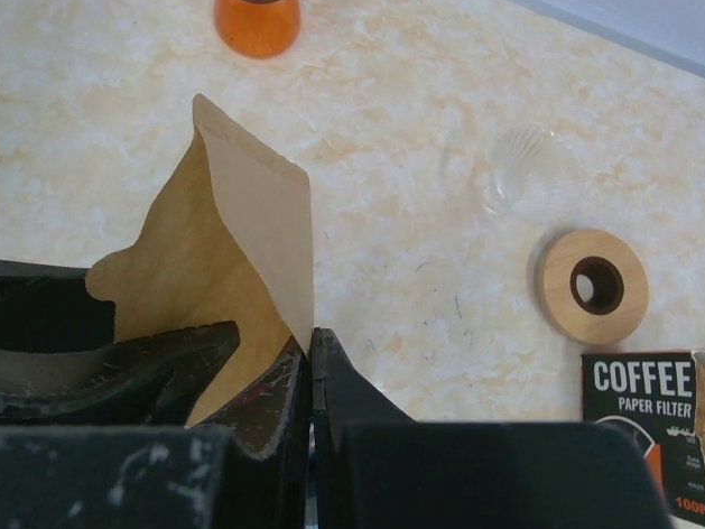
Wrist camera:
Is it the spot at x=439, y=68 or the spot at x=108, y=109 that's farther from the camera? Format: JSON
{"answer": "spot at x=439, y=68"}

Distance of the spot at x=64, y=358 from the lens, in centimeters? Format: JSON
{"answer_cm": 11}

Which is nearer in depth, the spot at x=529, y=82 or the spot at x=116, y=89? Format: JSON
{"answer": "spot at x=116, y=89"}

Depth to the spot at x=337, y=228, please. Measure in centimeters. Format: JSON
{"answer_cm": 49}

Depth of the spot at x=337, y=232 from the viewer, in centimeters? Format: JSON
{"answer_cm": 49}

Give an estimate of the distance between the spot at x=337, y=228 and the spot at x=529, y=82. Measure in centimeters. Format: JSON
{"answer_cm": 29}

